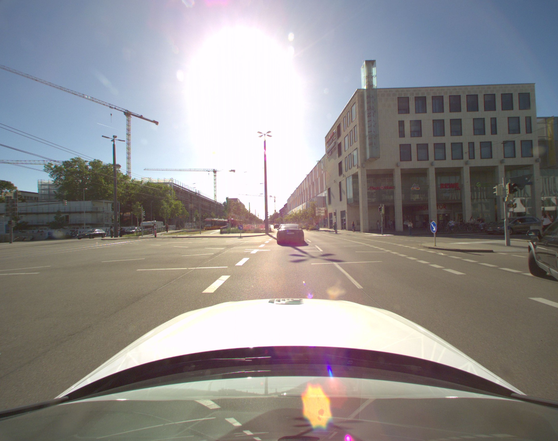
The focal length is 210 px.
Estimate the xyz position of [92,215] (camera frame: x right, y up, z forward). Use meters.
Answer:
(-45.90, 0.93, 50.38)

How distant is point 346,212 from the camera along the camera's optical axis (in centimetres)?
3635

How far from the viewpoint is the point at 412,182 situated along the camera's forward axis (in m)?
33.9

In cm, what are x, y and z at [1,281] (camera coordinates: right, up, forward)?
(-774, -170, 575)

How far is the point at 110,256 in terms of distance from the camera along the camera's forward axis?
10029 mm

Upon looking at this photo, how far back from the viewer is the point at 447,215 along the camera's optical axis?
36232mm

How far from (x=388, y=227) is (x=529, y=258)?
3543 centimetres

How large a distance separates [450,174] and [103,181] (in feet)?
284

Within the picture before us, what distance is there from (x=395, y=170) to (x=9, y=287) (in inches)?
1407

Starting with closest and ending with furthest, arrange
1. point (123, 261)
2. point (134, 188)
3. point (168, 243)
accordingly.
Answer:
point (123, 261) < point (168, 243) < point (134, 188)

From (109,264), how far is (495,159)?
45.4 metres

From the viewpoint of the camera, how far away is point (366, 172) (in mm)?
30616

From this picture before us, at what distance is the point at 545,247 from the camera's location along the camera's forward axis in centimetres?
448

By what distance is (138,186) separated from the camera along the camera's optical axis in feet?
237

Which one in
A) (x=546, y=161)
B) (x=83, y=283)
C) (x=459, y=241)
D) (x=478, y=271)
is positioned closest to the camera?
(x=83, y=283)

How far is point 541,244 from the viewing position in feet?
15.5

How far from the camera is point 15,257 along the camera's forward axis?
10.6 meters

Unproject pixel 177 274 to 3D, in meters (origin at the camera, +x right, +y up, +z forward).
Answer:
(-3.23, -1.65, 6.38)

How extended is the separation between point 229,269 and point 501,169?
42.3m

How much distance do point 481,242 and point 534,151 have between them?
33255 mm

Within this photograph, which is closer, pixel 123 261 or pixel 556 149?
pixel 123 261

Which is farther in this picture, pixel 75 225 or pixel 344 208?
pixel 75 225

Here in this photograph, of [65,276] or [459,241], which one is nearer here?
[65,276]
